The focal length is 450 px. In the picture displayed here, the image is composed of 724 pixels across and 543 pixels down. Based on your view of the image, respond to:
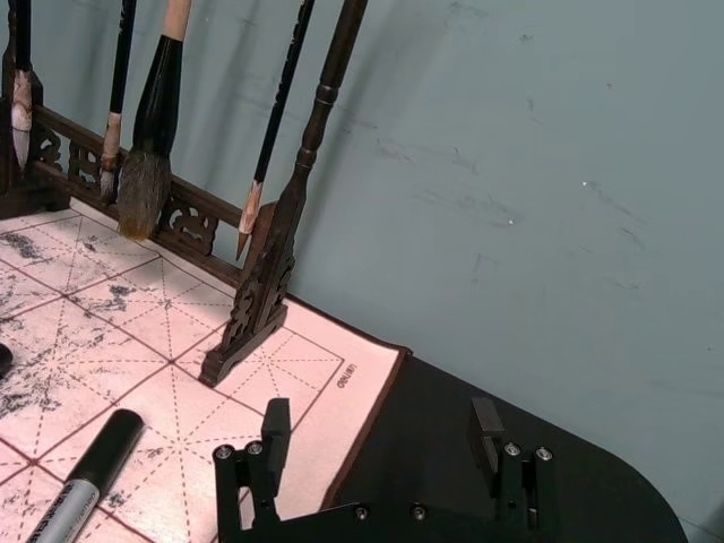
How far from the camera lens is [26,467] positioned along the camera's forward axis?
21.3 centimetres

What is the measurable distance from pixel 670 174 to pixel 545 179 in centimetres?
8.3

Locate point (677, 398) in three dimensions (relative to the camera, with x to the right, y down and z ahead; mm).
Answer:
(261, 104, 361)

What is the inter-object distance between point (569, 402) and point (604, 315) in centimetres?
8.7

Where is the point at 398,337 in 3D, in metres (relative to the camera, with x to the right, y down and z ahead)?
(0.037, 0.062, 0.415)

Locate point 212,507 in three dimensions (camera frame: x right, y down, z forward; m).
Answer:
(-0.075, 0.121, 0.227)

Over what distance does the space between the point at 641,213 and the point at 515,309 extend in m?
0.118

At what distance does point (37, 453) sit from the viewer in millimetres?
221

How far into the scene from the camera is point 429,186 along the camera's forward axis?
364 mm

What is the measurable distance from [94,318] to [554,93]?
1.196 feet

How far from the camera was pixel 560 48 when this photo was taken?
0.308 metres

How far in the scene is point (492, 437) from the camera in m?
0.146

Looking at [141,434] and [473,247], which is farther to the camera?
[473,247]

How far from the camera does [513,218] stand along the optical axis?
354 mm

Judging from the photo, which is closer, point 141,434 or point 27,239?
point 141,434

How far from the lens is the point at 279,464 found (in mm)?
139

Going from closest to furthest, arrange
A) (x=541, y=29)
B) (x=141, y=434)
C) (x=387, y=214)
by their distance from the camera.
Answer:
(x=141, y=434)
(x=541, y=29)
(x=387, y=214)

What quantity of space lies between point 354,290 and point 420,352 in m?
0.084

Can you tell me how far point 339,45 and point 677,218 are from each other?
0.268 m

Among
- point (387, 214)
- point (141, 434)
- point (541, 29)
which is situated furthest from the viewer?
point (387, 214)

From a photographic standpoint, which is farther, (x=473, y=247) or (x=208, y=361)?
(x=473, y=247)

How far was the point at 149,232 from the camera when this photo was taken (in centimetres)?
31.6

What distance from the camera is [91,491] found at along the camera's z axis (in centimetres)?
20.1
